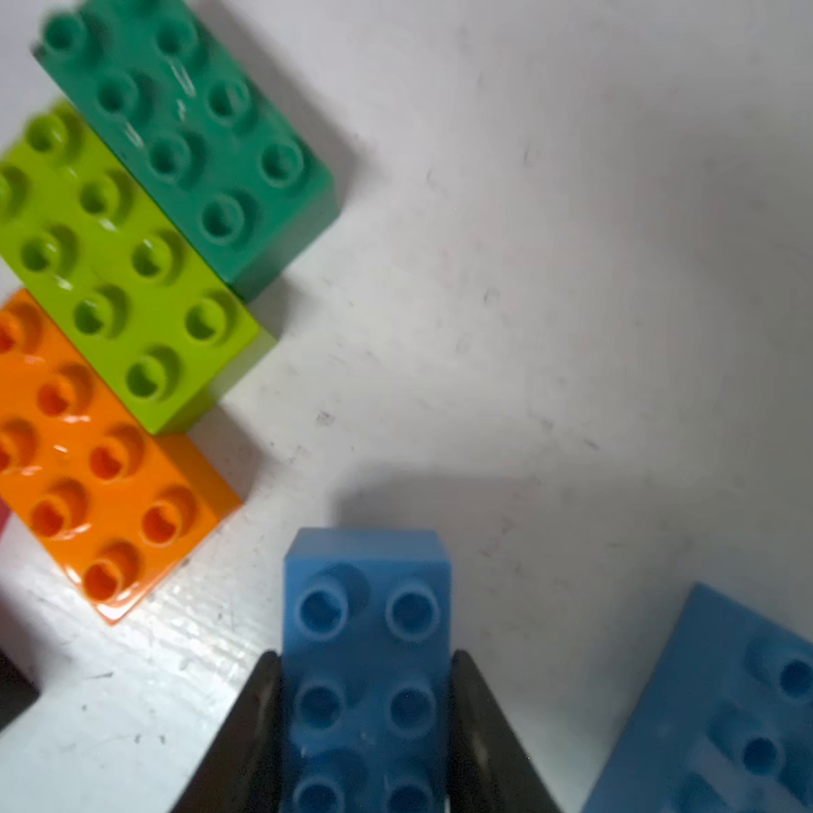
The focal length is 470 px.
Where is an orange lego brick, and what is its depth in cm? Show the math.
Position in the image: (122, 497)
Edges: (12, 509), (123, 404)
Span in pixels = √((123 − 12)² + (509 − 404)²) = 153 px
Actual span ≈ 3.1 cm
Distance from the camera = focal length × actual span / span in pixels = 470 × 3.1 / 153 = 9.5 cm
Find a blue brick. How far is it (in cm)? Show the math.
Position in the image: (366, 627)
Edges: (283, 679), (447, 680)
Span in pixels = √((447 − 283)² + (680 − 679)²) = 164 px
Actual span ≈ 3.0 cm
Distance from the camera = focal length × actual span / span in pixels = 470 × 3.0 / 164 = 8.6 cm
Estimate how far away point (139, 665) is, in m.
0.117
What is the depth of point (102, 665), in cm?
11.7
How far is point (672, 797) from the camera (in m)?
0.100
